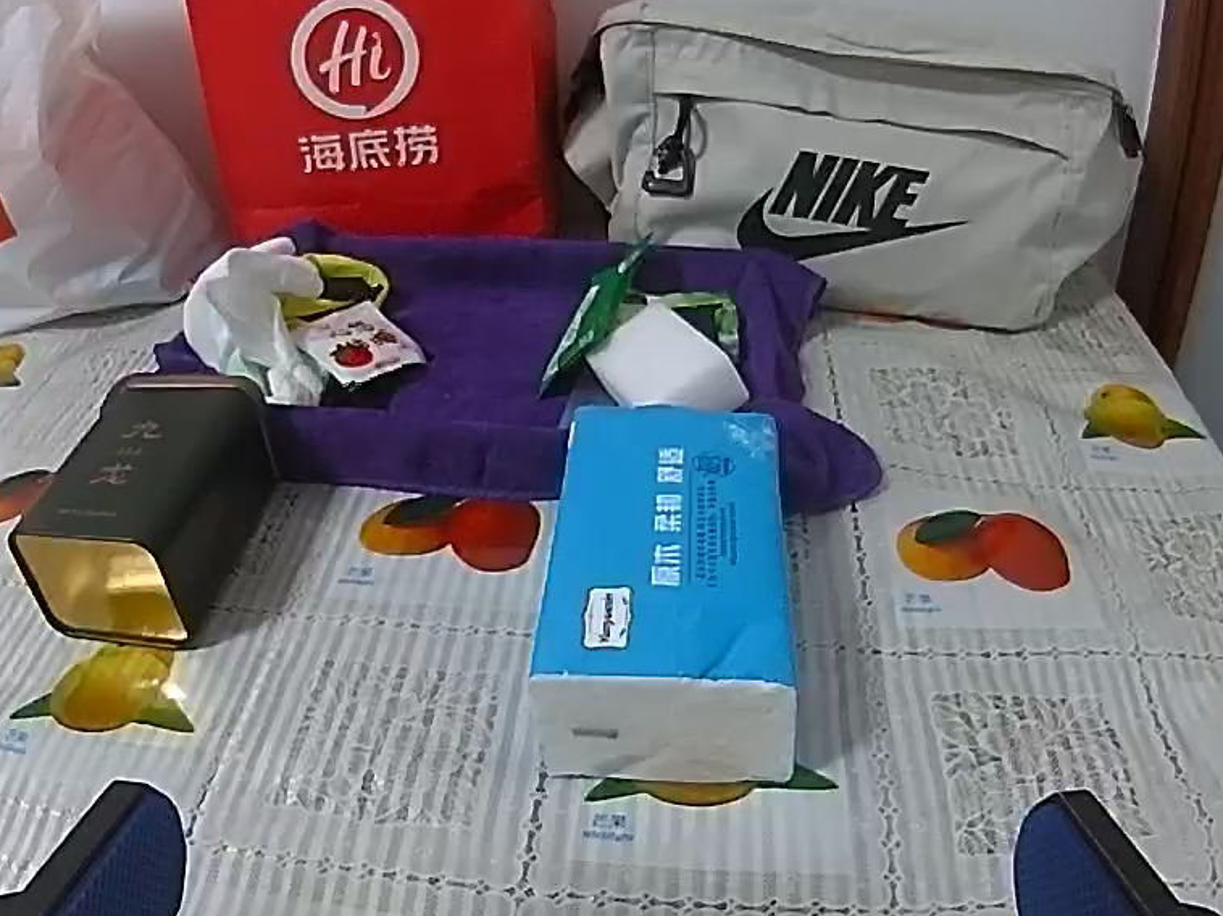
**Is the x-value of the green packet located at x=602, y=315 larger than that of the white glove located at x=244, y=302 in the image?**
Yes.

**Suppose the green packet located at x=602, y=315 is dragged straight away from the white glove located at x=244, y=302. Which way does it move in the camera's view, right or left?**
Right.

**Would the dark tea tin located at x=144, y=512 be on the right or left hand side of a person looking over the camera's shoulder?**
Left.

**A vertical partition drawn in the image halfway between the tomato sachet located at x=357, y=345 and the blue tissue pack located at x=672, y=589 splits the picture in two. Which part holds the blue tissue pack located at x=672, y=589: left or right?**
Right.

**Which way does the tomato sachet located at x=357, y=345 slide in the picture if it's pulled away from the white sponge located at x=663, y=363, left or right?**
Left.

